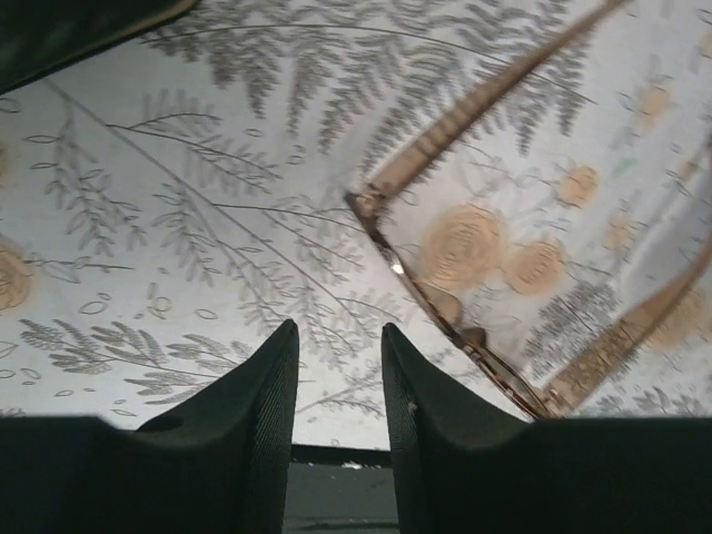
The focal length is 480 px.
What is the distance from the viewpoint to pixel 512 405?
0.843 feet

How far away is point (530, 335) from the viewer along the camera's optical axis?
0.24 m

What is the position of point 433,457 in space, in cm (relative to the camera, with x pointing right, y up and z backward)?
(1.1, -2.7, -6.6)

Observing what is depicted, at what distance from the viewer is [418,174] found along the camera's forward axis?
0.599 feet

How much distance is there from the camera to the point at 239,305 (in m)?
0.19

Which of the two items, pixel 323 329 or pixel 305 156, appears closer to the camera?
pixel 305 156

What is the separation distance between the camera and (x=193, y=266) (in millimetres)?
174

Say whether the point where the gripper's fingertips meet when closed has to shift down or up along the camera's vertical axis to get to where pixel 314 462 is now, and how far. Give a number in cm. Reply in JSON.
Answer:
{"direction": "down", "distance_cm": 7.6}

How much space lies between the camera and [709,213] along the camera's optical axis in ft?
0.77

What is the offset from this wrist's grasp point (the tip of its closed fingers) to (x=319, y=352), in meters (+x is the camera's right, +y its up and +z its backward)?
(-0.011, -0.016, -0.057)

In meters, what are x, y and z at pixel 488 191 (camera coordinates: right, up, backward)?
(0.054, 0.030, -0.194)

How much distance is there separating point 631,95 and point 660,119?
2.1 cm

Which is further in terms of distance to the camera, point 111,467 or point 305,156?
point 305,156

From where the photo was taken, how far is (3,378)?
0.17m

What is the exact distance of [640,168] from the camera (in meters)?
0.21

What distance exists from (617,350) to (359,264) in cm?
16.4

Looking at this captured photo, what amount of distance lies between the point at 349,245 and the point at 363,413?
89 mm

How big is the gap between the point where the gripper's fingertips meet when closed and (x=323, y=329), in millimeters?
54

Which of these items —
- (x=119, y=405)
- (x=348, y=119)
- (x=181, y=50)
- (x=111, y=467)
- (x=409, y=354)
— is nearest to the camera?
(x=111, y=467)

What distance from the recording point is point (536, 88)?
18.0cm

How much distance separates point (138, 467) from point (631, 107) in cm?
21.8

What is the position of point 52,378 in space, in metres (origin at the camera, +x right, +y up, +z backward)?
(-0.115, -0.042, -0.178)

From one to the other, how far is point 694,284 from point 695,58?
119 millimetres

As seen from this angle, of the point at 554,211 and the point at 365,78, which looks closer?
the point at 365,78

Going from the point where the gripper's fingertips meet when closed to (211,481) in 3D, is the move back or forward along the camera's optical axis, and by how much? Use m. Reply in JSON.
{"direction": "back", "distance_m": 0.096}

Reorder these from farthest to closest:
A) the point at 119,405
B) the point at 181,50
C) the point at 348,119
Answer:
the point at 119,405
the point at 348,119
the point at 181,50
